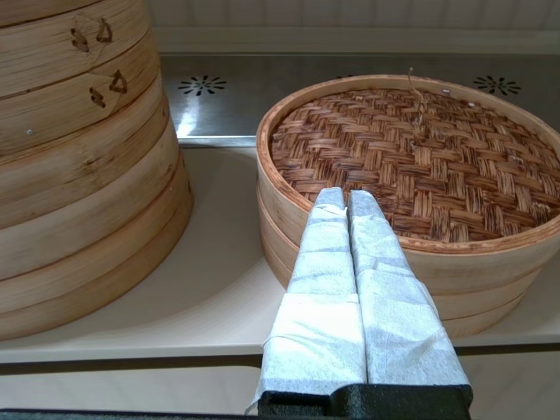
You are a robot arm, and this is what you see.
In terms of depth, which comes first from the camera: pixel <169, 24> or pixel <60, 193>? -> Pixel <60, 193>
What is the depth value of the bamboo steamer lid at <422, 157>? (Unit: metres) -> Roughly 0.296 m
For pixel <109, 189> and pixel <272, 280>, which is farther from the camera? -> Pixel <272, 280>
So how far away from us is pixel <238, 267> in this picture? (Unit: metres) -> Roughly 0.367 m
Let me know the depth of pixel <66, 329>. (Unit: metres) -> Roughly 0.333 m
